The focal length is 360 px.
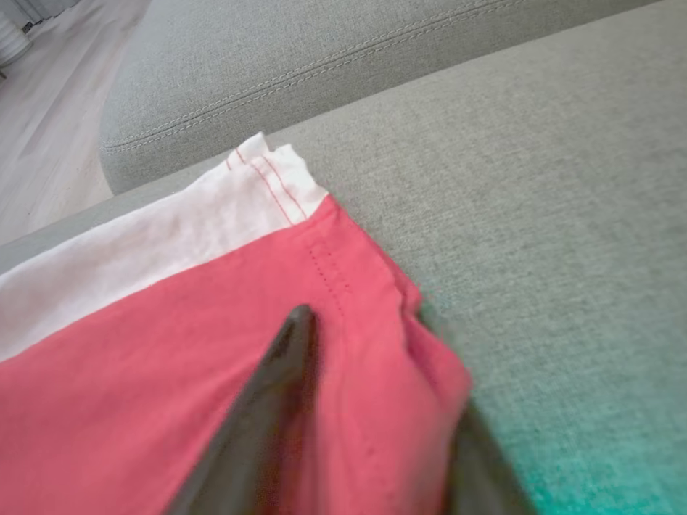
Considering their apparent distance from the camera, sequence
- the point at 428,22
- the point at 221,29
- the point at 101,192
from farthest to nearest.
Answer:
the point at 101,192 > the point at 221,29 > the point at 428,22

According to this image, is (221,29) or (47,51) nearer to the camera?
(221,29)

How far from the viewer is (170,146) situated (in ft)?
1.08

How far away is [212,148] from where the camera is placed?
0.33 metres

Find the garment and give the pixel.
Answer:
(102,373)

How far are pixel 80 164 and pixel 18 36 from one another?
2.01 m

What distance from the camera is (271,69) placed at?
0.994ft

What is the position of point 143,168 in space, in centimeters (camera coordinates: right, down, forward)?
(-18.8, -8.3, 34.4)

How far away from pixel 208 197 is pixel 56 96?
1.96 metres

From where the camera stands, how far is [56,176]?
3.675 ft

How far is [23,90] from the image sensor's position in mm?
1811

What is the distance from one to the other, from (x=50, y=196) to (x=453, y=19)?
4.020ft

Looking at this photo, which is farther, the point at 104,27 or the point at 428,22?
the point at 104,27

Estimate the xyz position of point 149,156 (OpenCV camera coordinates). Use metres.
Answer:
(-0.178, -0.093, 0.337)

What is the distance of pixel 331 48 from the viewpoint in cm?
29.2

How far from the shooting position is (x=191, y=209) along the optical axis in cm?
15.7

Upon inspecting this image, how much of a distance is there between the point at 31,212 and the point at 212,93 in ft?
3.54

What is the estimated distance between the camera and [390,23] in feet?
0.93
